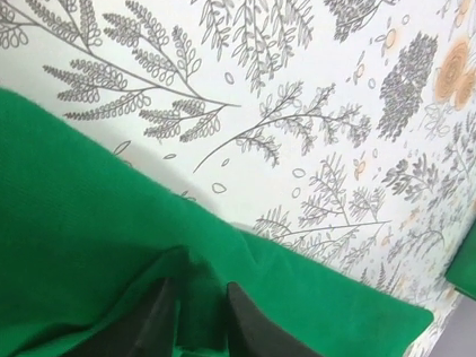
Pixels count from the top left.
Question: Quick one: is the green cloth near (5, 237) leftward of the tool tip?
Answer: yes

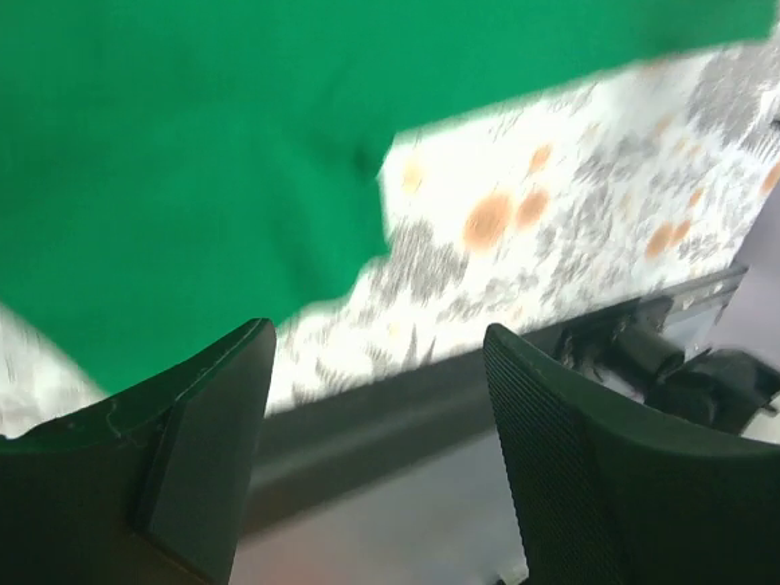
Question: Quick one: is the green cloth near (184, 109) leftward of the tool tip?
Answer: yes

